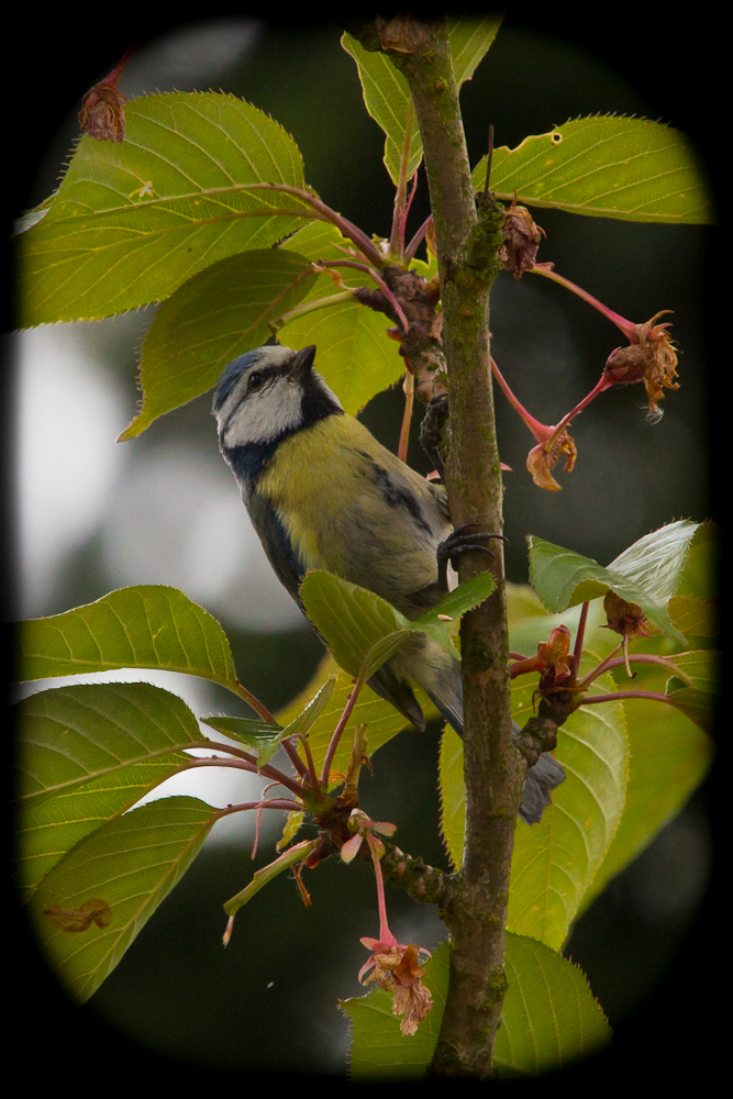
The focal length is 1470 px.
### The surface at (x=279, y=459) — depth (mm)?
~387 mm

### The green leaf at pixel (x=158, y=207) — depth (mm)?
~281 mm

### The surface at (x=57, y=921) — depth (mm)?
~258 mm

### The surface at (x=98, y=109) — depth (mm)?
~258 mm

